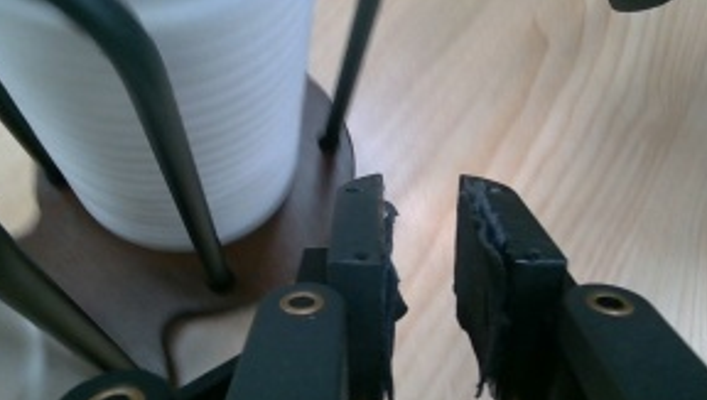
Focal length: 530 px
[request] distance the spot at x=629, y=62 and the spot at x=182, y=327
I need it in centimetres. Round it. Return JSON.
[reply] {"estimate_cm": 24}
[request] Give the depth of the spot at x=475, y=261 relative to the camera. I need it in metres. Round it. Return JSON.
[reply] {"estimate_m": 0.09}
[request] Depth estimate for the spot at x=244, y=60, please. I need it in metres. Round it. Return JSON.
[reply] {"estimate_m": 0.11}
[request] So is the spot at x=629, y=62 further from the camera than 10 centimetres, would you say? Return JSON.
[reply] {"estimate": true}
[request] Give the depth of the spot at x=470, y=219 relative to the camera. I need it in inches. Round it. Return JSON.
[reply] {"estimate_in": 4}
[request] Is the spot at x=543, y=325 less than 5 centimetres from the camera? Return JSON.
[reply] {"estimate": false}
